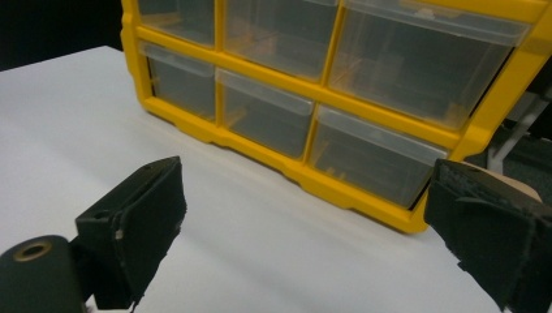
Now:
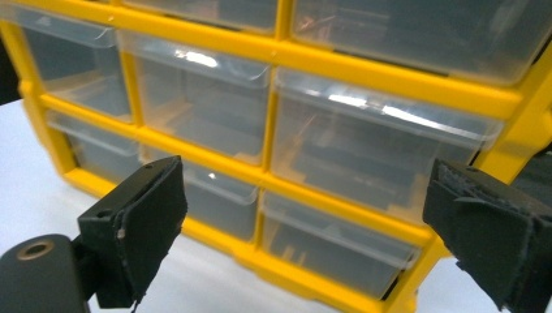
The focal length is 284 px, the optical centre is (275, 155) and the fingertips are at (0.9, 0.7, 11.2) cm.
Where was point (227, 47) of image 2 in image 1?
out of view
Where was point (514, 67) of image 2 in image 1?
out of view
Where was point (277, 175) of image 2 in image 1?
[333, 89]
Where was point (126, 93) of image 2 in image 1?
[213, 20]
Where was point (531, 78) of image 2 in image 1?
out of view
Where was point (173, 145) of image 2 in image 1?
[246, 66]
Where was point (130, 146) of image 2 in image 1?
[208, 69]
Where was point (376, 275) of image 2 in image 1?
[410, 180]
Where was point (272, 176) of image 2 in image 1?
[329, 90]
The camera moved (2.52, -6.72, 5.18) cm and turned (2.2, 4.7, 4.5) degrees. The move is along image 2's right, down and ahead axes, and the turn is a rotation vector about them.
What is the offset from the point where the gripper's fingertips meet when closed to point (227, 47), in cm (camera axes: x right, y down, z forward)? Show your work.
Same point in image 1: out of view, so can't triangulate
Estimated depth ≈ 16.9 cm
Right of the camera = (x - centre x) * depth / focal length = (227 - 275) * 16.9 / 284 = -2.9 cm
Down from the camera = (y - centre y) * depth / focal length = (47 - 155) * 16.9 / 284 = -6.4 cm
Offset = (right, down, depth) - fingertips = (-2.9, -6.4, 16.9) - (0.9, 0.7, 11.2) = (-3.8, -7.1, 5.7) cm
Is that point where the fingertips would close? no
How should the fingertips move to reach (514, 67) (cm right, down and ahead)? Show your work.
Same point in image 1: out of view, so can't triangulate
Estimated depth ≈ 12.5 cm
Right of the camera ≈ 10.7 cm
Down from the camera ≈ -3.9 cm
Offset = (right, down, depth) - fingertips = (10.7, -3.9, 12.5) - (0.9, 0.7, 11.2) = (9.8, -4.6, 1.3) cm
Is that point where the fingertips would close? no
